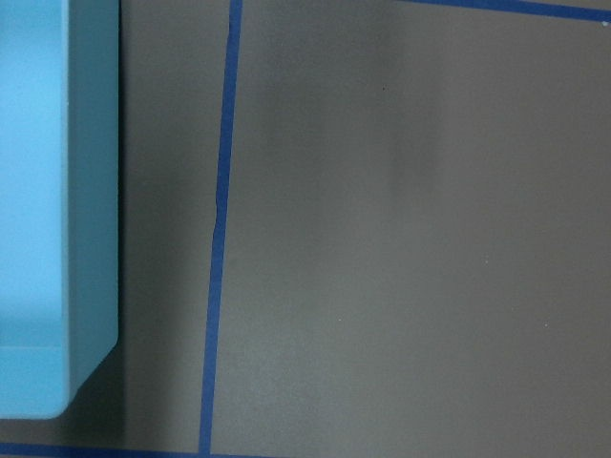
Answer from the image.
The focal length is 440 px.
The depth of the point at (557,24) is 36.3 centimeters.
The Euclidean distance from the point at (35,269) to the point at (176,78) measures 19.0 centimeters.
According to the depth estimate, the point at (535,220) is 37.1 centimeters from the camera.
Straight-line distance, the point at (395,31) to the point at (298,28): 7.9 centimeters.
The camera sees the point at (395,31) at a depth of 35.8 centimeters.
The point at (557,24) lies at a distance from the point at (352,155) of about 20.2 centimeters.
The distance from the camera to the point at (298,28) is 35.4 centimeters.
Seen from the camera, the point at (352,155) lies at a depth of 36.1 centimeters.
